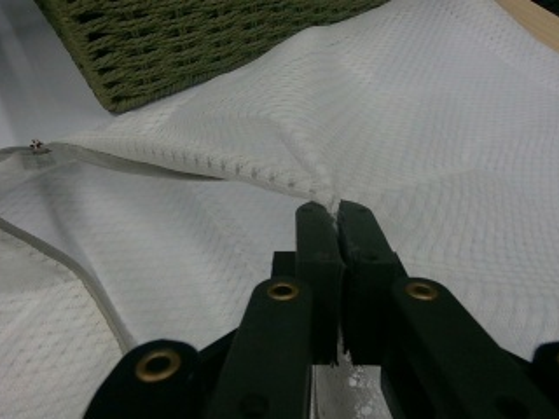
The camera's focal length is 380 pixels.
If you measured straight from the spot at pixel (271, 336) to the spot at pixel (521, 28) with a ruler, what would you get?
40.8 cm
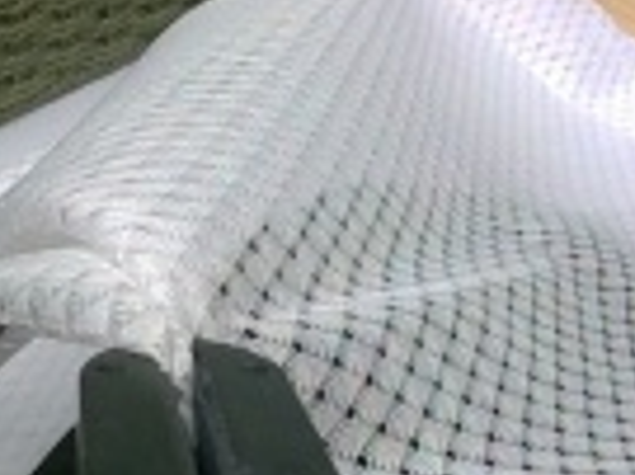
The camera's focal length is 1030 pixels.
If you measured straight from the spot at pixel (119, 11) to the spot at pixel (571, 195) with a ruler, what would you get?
16.9 cm
